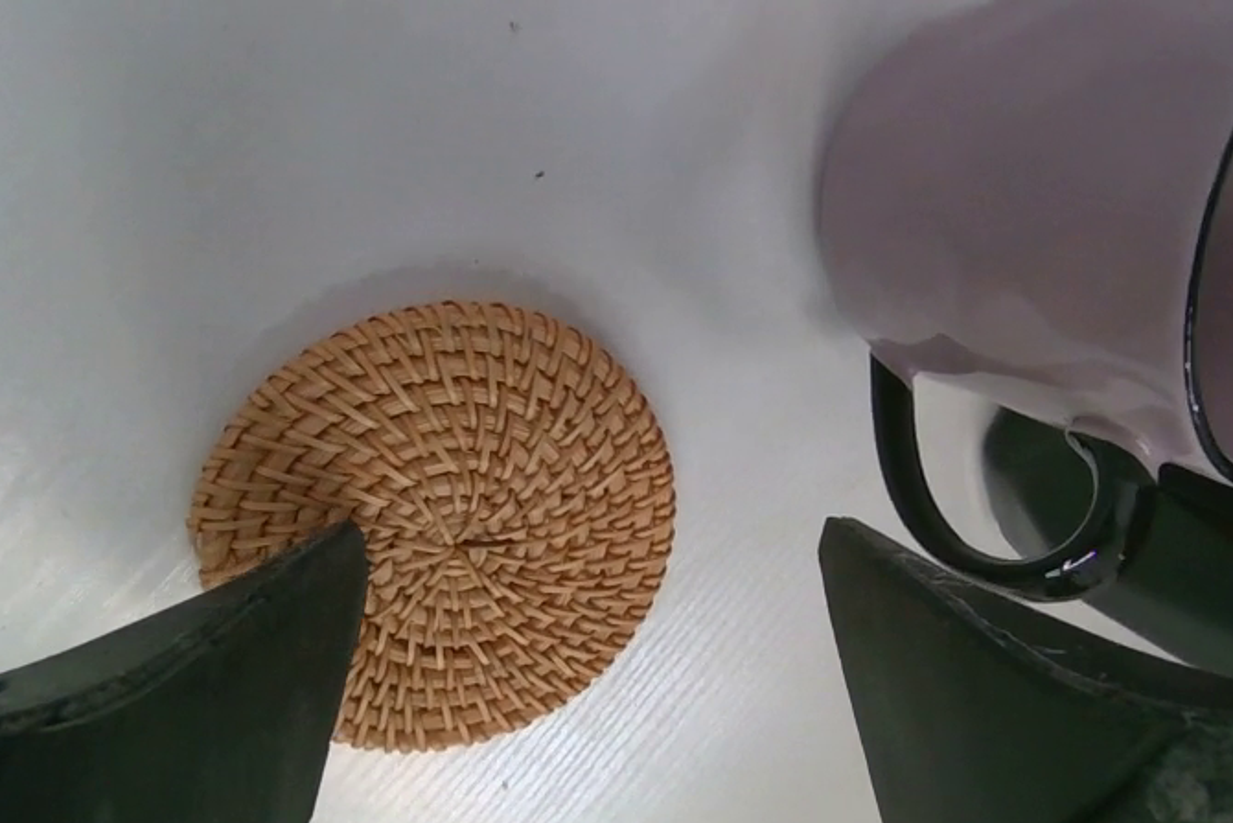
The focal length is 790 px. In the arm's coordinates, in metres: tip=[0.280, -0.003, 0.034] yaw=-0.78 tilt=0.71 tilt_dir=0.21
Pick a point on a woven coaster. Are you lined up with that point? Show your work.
Woven coaster: at (451, 428)
Where the gripper would land if lowered vertically: (548, 500)
Gap right in the image ≈ -0.020 m
Gap up in the image ≈ 0.018 m
Image right, in the arm's axes = (cos(yaw), sin(yaw)) = (cos(-0.78), sin(-0.78)) = (0.711, -0.703)
Image up, in the arm's axes = (-sin(yaw), cos(yaw)) = (0.703, 0.711)
Move = gap right × image right + gap up × image up = -0.020 × (0.711, -0.703) + 0.018 × (0.703, 0.711) = (-0.002, 0.027) m
Goal = tip + move = (0.280, -0.003) + (-0.002, 0.027) = (0.278, 0.024) m
Length of the move = √((-0.002)² + 0.027²) = 0.027 m
Lined up (within 0.02 m)? 0.027 ≥ 0.02, so no
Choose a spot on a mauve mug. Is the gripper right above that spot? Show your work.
Mauve mug: at (1097, 201)
Where the gripper would land if lowered vertically: (548, 500)
Gap right in the image ≈ 0.061 m
Gap up in the image ≈ 0.060 m
Image right, in the arm's axes = (cos(yaw), sin(yaw)) = (cos(-0.78), sin(-0.78)) = (0.711, -0.703)
Image up, in the arm's axes = (-sin(yaw), cos(yaw)) = (0.703, 0.711)
Move = gap right × image right + gap up × image up = 0.061 × (0.711, -0.703) + 0.060 × (0.703, 0.711) = (0.086, 0.000) m
Goal = tip + move = (0.280, -0.003) + (0.086, 0.000) = (0.366, -0.003) m
Length of the move = √(0.086² + 0.000²) = 0.086 m
Lined up (within 0.02 m)? 0.086 ≥ 0.02, so no
